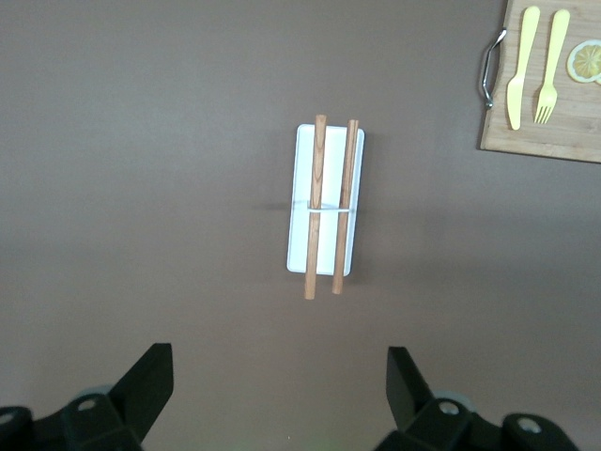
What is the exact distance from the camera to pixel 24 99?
0.580m

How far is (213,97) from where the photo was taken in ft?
1.888

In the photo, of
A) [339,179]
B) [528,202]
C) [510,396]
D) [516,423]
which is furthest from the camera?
[510,396]

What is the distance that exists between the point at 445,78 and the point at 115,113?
20.71 inches

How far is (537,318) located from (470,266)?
15.5 centimetres

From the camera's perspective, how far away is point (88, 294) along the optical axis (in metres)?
0.633

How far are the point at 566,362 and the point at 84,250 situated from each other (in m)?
0.862

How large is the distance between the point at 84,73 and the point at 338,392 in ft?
2.242

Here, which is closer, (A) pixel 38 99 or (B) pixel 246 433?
(A) pixel 38 99

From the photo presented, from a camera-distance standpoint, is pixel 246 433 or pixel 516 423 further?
pixel 246 433

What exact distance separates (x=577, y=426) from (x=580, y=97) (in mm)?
571

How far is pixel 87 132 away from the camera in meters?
0.588

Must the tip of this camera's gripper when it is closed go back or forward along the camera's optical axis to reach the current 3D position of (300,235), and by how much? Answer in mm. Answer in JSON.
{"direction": "forward", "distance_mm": 431}

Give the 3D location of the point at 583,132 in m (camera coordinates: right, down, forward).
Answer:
(0.434, -0.151, 0.558)

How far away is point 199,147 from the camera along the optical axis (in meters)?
0.589

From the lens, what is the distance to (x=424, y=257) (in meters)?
0.611

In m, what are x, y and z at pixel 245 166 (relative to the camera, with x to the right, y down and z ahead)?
(-0.094, -0.102, 0.593)

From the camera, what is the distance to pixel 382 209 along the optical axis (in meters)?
0.600

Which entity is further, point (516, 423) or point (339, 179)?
point (339, 179)

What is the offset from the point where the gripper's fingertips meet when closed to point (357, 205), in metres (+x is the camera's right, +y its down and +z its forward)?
(0.099, -0.102, 0.434)

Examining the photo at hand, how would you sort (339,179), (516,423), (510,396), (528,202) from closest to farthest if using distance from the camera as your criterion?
1. (516,423)
2. (339,179)
3. (528,202)
4. (510,396)

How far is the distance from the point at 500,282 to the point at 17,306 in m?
0.843

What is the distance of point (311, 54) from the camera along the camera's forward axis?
56.2 centimetres

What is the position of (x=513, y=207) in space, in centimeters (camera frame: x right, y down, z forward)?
(34.5, -3.7, 59.4)

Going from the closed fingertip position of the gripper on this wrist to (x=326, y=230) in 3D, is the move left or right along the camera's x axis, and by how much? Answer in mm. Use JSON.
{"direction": "right", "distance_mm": 45}

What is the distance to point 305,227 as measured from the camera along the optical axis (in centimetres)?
59.2

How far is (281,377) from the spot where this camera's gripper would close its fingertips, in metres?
0.529
